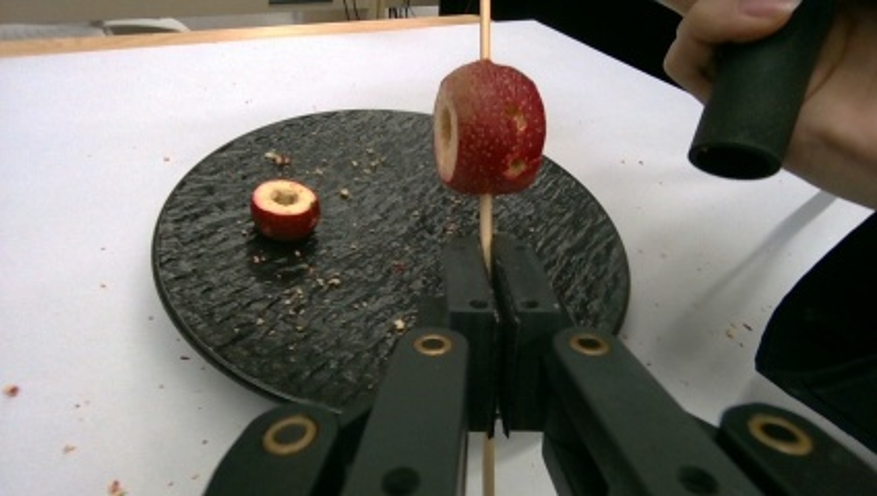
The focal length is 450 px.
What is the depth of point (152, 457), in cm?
13.8
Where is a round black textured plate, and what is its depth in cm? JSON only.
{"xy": [290, 311], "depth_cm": 17.1}
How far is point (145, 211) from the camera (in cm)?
21.9
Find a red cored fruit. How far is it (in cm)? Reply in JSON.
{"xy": [489, 114], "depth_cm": 8.0}
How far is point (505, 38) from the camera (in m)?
0.517
